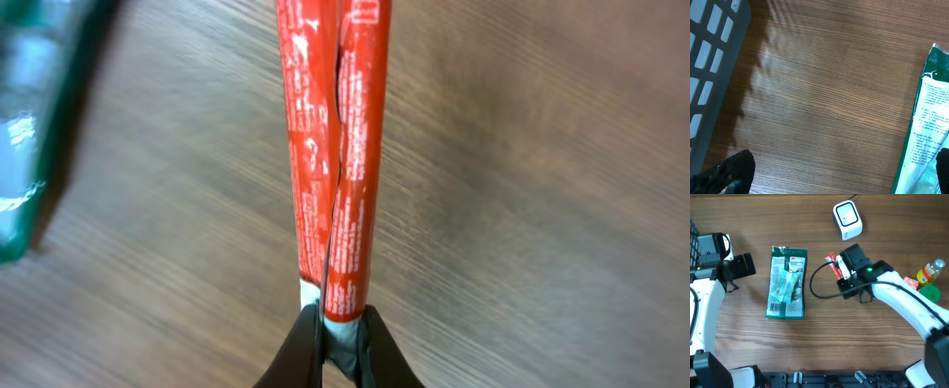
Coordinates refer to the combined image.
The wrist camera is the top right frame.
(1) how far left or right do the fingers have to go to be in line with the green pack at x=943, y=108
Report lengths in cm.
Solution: right 13.0 cm
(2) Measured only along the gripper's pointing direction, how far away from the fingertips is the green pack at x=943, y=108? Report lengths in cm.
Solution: 12.8 cm
